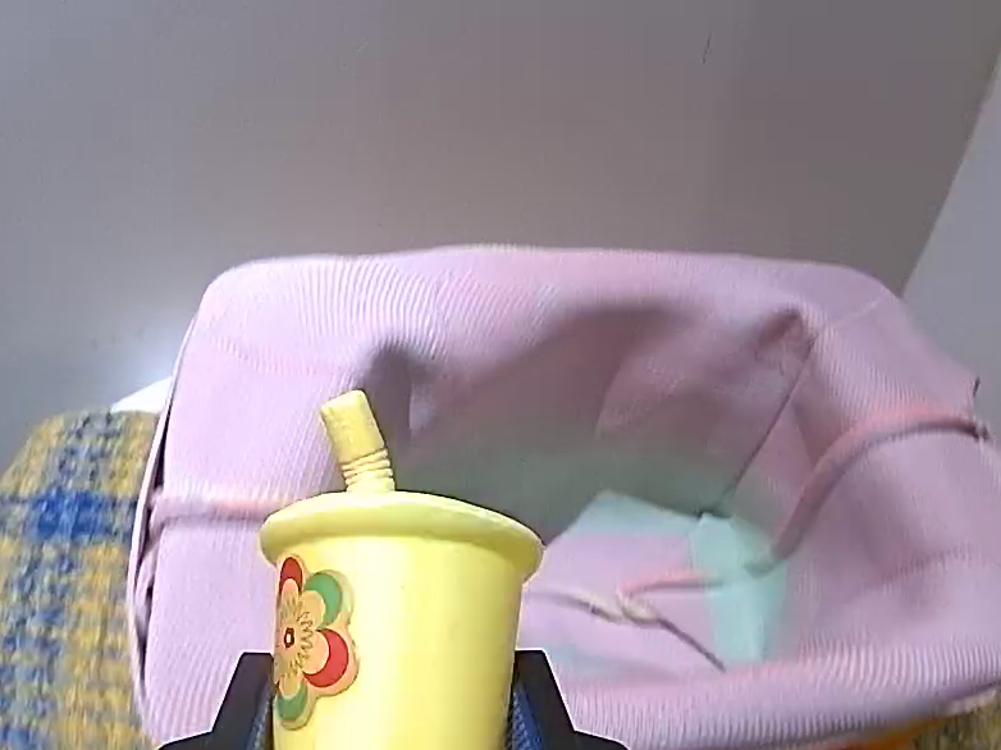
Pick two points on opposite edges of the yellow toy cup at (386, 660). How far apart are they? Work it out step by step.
Real span ≈ 3.1 cm
Endpoints: (274, 642), (510, 680)
Apparent span = √((510 - 274)² + (680 - 642)²) = 239 px
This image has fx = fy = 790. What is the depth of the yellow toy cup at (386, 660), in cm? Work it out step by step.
Distance = focal length · real span / apparent span = 790 · 3.1 / 239 = 10.2 cm
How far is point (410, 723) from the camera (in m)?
0.09
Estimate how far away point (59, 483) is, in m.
0.41
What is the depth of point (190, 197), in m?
0.39
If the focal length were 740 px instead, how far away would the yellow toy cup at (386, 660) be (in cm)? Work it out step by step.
Distance = focal length · real span / apparent span = 740 · 3.1 / 239 = 9.6 cm
